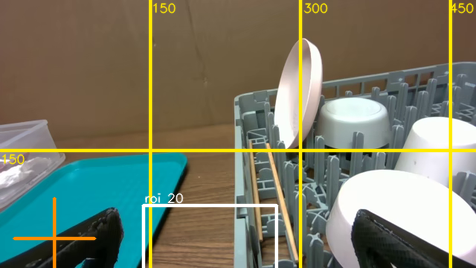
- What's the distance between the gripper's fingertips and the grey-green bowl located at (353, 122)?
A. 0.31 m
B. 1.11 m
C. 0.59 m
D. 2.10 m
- A
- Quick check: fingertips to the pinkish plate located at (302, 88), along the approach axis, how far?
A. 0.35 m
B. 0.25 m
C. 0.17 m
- A
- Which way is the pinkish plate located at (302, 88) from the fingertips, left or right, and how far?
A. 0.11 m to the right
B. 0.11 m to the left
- A
